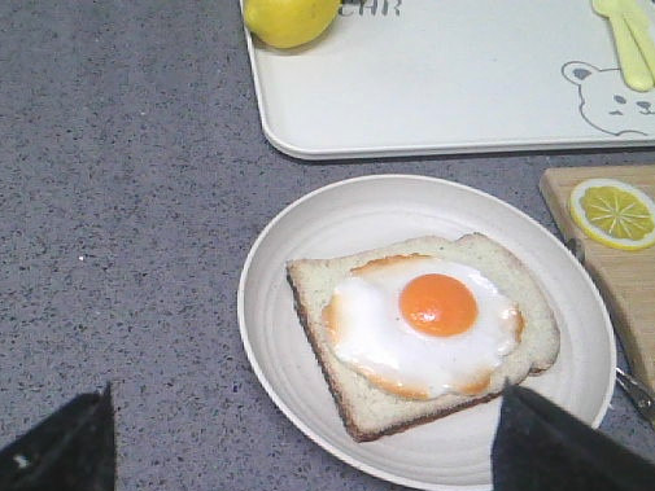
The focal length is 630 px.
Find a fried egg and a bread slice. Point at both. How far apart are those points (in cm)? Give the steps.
Fried egg: pixel (420, 323), depth ≈ 33.1 cm
Bread slice: pixel (374, 413), depth ≈ 30.7 cm
Gap in the image plane ≈ 5.0 cm
Depth gap = 33.1 - 30.7 = 2.4 cm
Distance = sqrt(gap in the image plane^2 + depth gap^2) = sqrt(5.0^2 + 2.4^2) = 5.5 cm
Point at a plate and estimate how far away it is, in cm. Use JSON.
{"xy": [357, 214], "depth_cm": 39.5}
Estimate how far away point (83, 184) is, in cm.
40.5
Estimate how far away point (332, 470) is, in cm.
30.7
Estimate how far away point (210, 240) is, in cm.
38.7
